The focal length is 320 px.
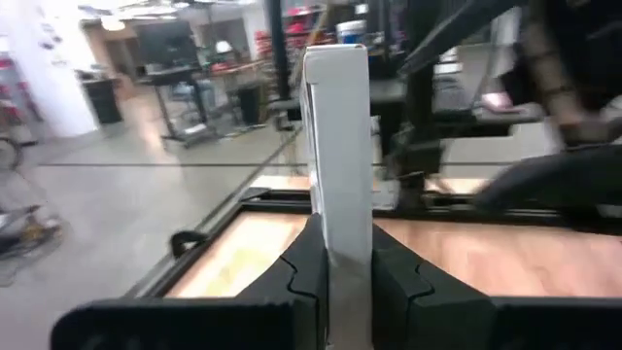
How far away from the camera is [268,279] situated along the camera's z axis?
64mm

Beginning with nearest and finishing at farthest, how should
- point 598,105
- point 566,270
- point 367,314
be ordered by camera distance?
point 367,314 < point 598,105 < point 566,270

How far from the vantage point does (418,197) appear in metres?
0.596

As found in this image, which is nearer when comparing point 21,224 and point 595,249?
point 595,249

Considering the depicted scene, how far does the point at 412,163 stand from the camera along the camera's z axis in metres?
0.523

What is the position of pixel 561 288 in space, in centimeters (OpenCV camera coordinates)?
(34.7, 15.5, 43.6)

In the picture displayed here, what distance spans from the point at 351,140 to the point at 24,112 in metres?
5.062

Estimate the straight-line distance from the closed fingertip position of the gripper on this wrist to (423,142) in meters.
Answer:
0.426

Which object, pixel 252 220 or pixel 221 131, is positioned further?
pixel 221 131

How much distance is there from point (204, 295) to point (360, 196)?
1.620 ft

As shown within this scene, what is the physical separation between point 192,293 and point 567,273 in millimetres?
573

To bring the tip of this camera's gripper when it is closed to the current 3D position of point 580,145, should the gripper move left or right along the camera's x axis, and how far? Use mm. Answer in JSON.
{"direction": "right", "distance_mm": 131}

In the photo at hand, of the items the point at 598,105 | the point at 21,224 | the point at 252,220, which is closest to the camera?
the point at 598,105

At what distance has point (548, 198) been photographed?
0.158 metres

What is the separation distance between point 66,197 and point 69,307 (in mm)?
1690

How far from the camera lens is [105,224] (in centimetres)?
236.3

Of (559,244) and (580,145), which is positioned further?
(559,244)

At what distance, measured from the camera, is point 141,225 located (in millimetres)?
2325

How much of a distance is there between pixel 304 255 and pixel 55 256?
261.6 centimetres

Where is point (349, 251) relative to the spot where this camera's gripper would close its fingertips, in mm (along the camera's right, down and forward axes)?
(-1, 0, -29)

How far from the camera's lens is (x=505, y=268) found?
19.01 inches

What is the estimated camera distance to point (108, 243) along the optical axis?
2123mm

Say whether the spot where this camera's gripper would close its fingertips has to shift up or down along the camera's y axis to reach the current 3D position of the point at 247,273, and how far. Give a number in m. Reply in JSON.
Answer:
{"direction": "down", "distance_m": 0.144}

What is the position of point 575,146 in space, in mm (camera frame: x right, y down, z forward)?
(140, -17, 166)

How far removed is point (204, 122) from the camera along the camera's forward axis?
3861mm

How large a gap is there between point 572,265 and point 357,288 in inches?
21.86

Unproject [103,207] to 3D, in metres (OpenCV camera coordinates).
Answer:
(-1.771, 0.249, 2.626)
